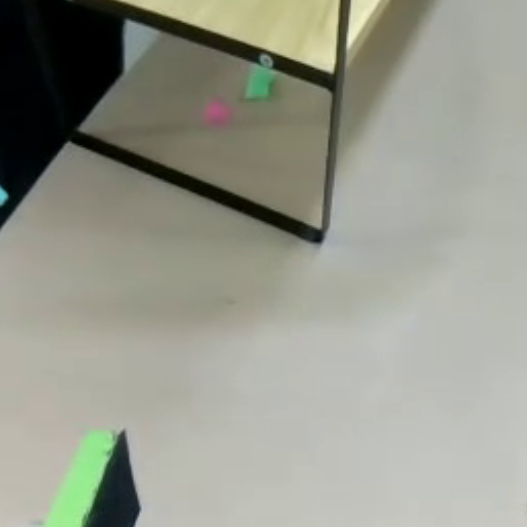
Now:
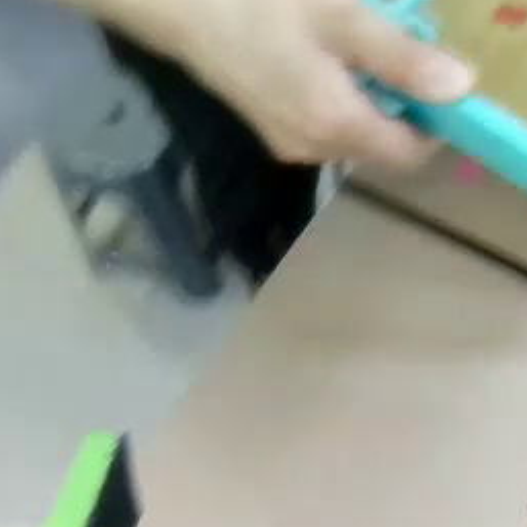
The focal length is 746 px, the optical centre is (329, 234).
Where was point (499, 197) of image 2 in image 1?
[253, 141]
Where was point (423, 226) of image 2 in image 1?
[162, 178]
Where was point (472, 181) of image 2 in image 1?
[223, 125]
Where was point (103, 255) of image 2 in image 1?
out of view
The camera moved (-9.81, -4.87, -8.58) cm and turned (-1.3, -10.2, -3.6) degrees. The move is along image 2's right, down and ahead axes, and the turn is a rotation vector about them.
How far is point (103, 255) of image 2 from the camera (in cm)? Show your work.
Match in image 1: out of view, so can't triangulate
Estimated depth ~ 167.1 cm
